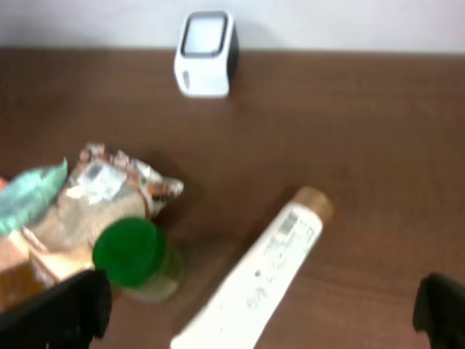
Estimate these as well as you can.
[request] If we only count the gripper's forward direction, how far is the ribbed green lid at (131, 243) from the fingertips in millimeters? Roughly is fine. Reply in plain English.
[reply] Around 174 mm forward.
[request] From fingertips to the pale teal packet at (19, 205), what's the distance in millimeters? Roughly is fine. Reply in plain English.
[reply] Around 443 mm to the pale teal packet at (19, 205).
[request] The ribbed green lid at (131, 243), left of the hand or right of it? Reply in plain English.
[reply] Left!
